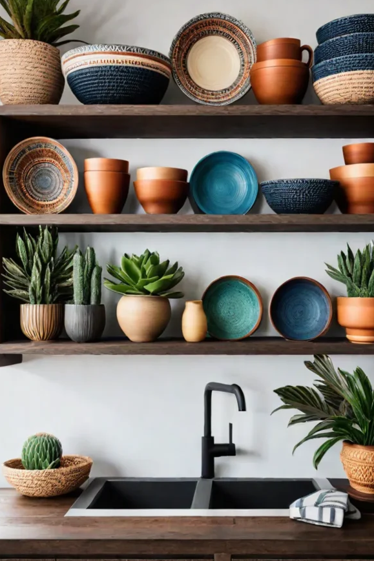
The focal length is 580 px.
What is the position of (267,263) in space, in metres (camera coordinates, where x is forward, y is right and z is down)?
(2.09, 0.29, -0.06)

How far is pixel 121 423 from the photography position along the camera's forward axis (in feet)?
6.88

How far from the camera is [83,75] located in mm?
1831

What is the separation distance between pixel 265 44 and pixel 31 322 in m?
1.18

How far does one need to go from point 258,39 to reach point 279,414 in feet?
4.44

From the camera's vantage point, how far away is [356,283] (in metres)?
1.89

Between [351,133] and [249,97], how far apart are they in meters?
0.39

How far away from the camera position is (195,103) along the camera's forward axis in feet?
6.70

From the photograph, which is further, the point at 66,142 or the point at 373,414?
the point at 66,142

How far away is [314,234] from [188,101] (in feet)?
2.16

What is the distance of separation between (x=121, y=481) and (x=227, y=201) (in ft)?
3.44

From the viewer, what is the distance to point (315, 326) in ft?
6.66

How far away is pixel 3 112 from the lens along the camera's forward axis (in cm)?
184

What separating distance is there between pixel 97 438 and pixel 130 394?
195 mm

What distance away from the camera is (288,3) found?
2.09 meters

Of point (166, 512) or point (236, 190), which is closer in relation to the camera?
point (166, 512)

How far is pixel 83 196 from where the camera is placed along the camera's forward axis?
212 centimetres

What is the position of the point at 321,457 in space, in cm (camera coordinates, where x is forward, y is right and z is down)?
(172, 39, 52)

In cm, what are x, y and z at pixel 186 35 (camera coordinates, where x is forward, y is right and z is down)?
(200, 0, -85)

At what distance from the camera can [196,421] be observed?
2093mm

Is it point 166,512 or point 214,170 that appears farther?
point 214,170
